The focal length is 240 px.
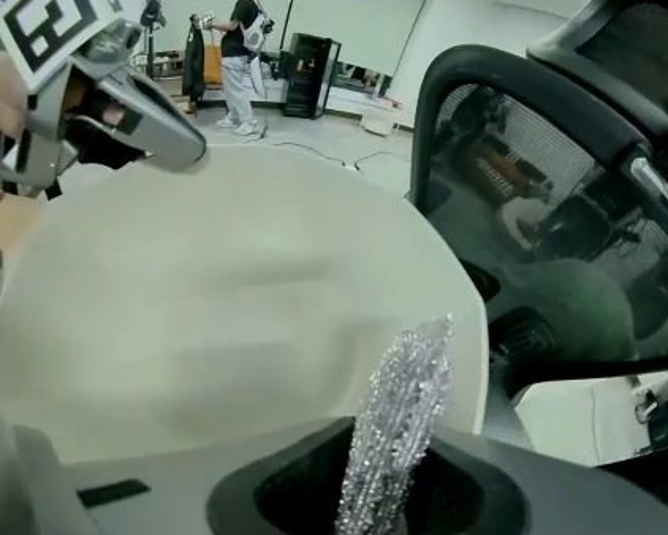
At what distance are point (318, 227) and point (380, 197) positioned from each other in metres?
0.062

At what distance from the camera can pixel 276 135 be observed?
2.525m

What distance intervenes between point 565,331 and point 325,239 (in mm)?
393

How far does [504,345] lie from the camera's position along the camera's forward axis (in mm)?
391

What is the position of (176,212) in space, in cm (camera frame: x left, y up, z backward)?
(14.9, 5.4, -21.3)

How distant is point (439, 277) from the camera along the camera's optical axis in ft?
0.578

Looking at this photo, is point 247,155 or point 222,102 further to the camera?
point 222,102

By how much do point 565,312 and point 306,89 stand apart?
366.6 centimetres

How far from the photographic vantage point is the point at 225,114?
9.169 feet

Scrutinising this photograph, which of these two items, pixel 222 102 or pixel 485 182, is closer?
pixel 485 182

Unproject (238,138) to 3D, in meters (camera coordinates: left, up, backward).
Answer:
(0.996, 1.320, -2.328)

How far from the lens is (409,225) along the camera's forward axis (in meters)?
0.202

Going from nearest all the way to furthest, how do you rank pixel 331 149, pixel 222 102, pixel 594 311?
pixel 594 311 → pixel 331 149 → pixel 222 102

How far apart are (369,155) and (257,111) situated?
5.628 ft

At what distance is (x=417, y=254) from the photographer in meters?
0.193

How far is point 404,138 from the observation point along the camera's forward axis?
3.421 metres

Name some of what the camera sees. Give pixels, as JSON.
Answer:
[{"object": "black office chair", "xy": [618, 173]}, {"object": "scrubber", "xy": [388, 426]}]

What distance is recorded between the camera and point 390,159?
2684 mm
